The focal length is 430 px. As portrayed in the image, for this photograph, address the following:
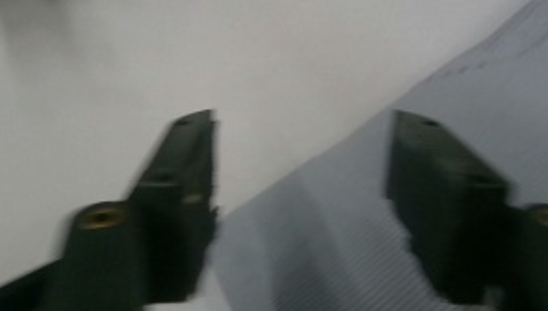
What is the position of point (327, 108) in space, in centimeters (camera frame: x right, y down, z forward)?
(2.5, -2.2, 20.1)

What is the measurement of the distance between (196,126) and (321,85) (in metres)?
0.122

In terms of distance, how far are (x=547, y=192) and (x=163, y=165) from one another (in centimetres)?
14.0

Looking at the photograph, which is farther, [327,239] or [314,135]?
[314,135]

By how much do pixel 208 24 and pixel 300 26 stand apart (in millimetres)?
53

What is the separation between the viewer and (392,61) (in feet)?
0.688

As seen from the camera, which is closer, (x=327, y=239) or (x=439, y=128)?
(x=439, y=128)

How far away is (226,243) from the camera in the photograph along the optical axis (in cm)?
16.7

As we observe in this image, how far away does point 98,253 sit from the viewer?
0.060 metres

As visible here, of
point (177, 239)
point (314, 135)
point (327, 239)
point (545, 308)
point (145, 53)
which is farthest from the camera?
point (145, 53)

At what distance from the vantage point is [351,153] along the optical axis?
7.04 inches

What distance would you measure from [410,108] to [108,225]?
0.499 ft

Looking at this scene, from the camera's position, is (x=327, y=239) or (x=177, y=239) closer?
(x=177, y=239)

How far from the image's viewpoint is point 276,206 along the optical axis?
0.171 meters

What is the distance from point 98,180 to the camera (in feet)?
0.641

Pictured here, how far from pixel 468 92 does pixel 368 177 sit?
6.0 centimetres

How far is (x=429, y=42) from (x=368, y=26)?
0.104 feet

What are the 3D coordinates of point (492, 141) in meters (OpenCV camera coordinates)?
(0.085, -0.006, 0.169)

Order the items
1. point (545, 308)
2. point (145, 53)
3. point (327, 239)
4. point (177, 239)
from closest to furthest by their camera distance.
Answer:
point (545, 308), point (177, 239), point (327, 239), point (145, 53)

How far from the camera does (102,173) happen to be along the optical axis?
197 mm

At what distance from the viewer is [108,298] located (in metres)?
0.053

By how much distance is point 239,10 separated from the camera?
0.241 meters

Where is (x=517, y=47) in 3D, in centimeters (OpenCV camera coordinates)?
(10.9, -4.8, 19.0)
